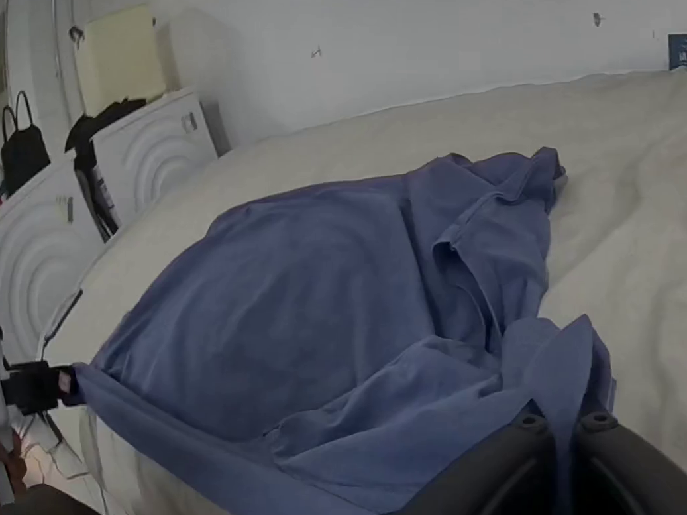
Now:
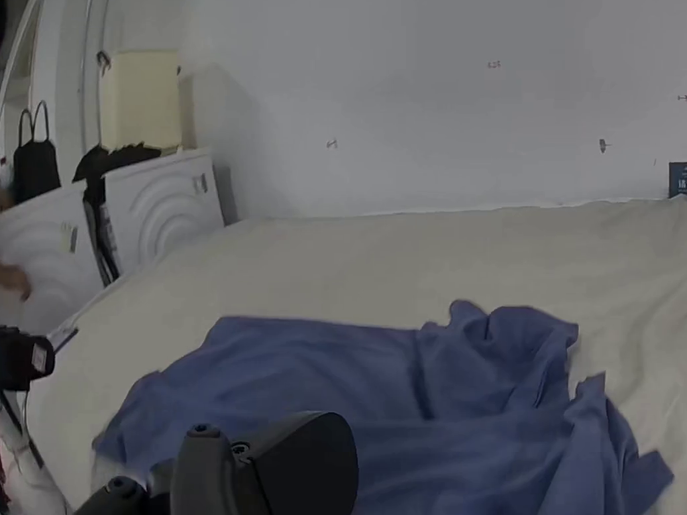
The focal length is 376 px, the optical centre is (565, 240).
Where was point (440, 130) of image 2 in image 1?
[425, 20]
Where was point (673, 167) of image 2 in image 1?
[673, 39]
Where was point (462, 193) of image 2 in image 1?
[453, 81]
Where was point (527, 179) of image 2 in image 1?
[519, 59]
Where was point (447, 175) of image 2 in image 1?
[436, 65]
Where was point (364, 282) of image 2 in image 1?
[350, 163]
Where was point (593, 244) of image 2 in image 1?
[587, 105]
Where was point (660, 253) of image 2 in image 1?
[658, 108]
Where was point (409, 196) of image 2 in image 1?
[400, 91]
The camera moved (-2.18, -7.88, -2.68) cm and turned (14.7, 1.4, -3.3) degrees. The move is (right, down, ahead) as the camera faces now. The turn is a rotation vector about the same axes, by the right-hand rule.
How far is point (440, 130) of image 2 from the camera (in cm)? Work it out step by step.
Match in image 1: (425, 20)
Lens distortion: too large to triangulate
Depth by eye: about 118.8 cm
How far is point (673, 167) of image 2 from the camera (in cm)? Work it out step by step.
Match in image 1: (673, 39)
Lens distortion: too large to triangulate
Depth by eye: about 121.6 cm
